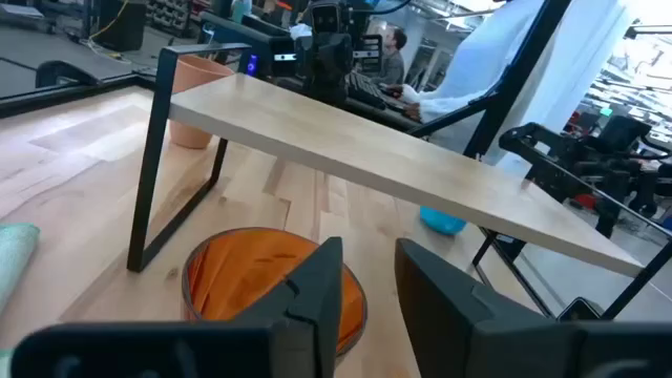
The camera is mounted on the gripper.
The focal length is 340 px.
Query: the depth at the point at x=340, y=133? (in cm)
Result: 32.1 cm from the camera.
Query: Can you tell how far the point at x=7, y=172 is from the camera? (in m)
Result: About 0.330 m.
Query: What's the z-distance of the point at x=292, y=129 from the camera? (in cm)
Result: Somewhere near 28.0 cm.
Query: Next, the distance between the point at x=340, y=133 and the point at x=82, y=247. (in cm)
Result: They're about 24.5 cm apart.
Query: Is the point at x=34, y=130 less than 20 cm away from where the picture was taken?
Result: nope
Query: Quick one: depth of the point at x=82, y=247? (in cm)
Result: Somewhere near 28.6 cm.
